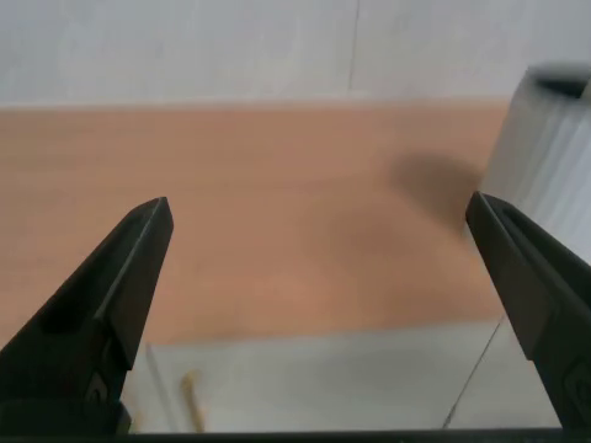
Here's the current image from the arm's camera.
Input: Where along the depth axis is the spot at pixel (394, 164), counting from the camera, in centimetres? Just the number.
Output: 63.4
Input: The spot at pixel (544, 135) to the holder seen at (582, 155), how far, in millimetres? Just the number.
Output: 37
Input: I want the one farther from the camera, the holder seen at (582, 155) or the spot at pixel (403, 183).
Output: spot at pixel (403, 183)
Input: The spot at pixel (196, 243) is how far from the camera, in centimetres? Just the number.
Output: 47.6
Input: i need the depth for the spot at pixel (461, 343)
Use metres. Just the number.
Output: 0.461
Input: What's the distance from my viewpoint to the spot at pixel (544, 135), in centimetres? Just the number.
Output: 37.2
